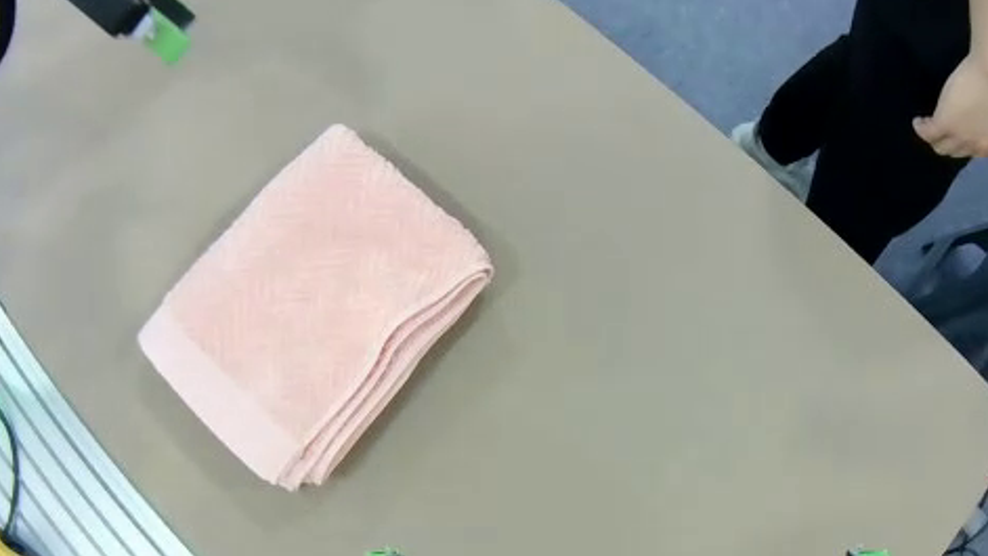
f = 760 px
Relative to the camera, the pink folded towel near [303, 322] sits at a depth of 57 cm.
